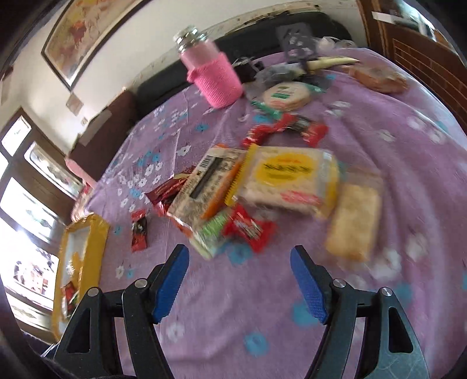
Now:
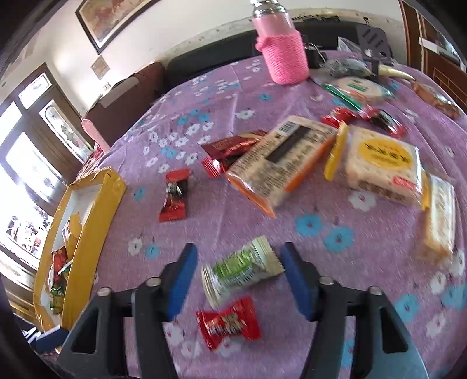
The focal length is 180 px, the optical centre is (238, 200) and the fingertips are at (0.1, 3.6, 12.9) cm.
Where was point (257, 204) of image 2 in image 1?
[186, 233]
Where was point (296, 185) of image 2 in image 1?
[213, 212]
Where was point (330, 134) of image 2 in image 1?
[238, 160]
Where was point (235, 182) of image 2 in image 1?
[172, 219]
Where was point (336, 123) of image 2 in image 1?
[250, 144]
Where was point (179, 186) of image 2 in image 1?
[140, 223]
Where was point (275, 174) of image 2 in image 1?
[195, 208]
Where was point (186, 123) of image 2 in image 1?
[144, 165]
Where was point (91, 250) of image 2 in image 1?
[90, 280]
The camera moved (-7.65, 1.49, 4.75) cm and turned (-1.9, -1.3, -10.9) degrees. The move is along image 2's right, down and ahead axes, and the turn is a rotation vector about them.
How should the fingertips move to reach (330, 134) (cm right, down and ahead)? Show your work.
In image 1: (238, 160)
Lens distortion: too large to triangulate
Depth ≈ 14.7 cm
Right of the camera ≈ 8.7 cm
Down from the camera ≈ -6.2 cm
Offset = (right, down, depth) − fingertips = (8.7, -6.2, 14.7) − (0.1, 3.6, 12.9) = (8.6, -9.8, 1.8) cm
If I closed now, would that point be between the fingertips? no
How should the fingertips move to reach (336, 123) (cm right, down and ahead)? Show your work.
In image 1: (250, 144)
Lens distortion: too large to triangulate
Depth ≈ 16.8 cm
Right of the camera ≈ 11.1 cm
Down from the camera ≈ -8.7 cm
Offset = (right, down, depth) − fingertips = (11.1, -8.7, 16.8) − (0.1, 3.6, 12.9) = (11.0, -12.3, 3.9) cm
If I closed now, would that point be between the fingertips? no
